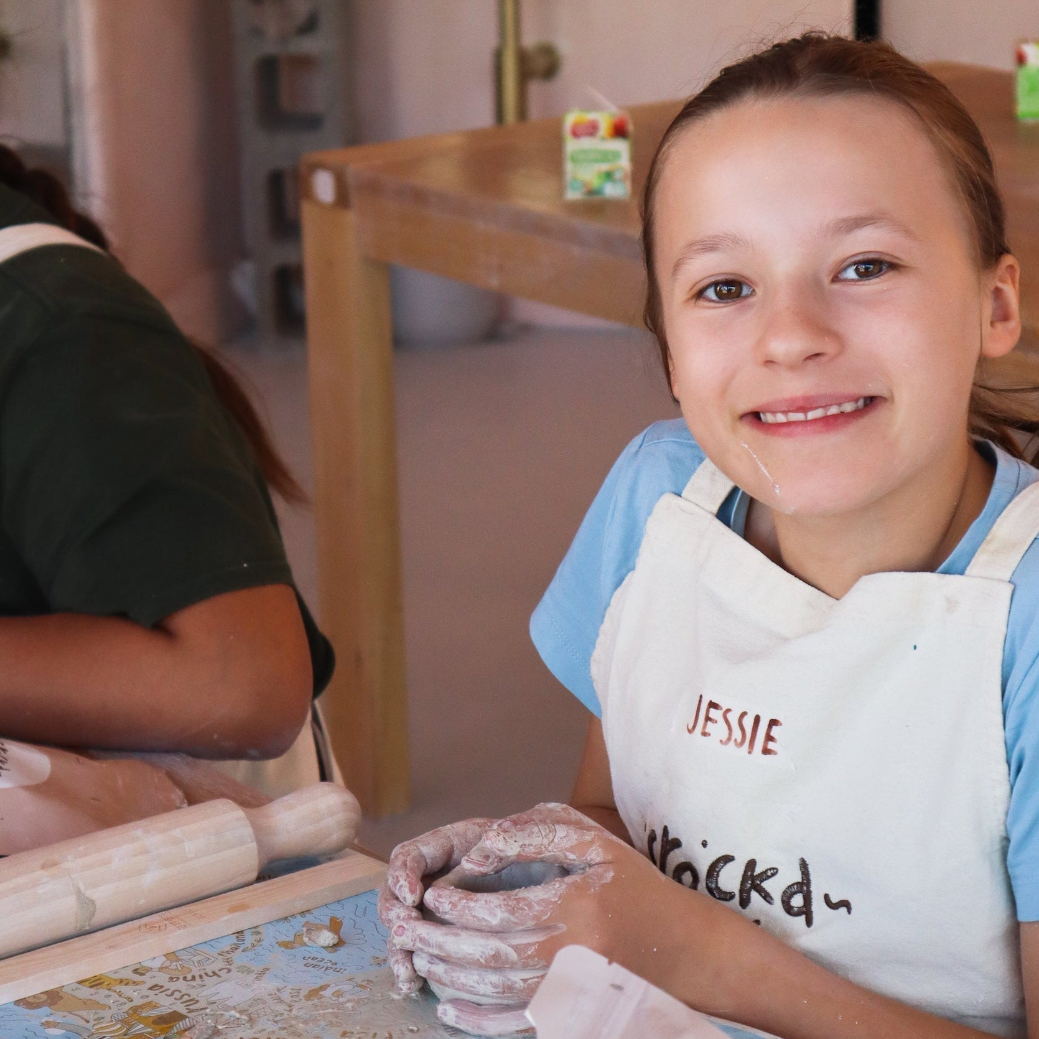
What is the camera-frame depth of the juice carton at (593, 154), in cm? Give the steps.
Edge pixels: (597, 110), (597, 198)
Real size across the view ~ 11.3 cm
Size in pixels = 198 - 110 = 88 px
Focal length ~ 1640 px
Distance = focal length * real size / size in pixels = 1640 * 11.3 / 88 = 210.6 cm
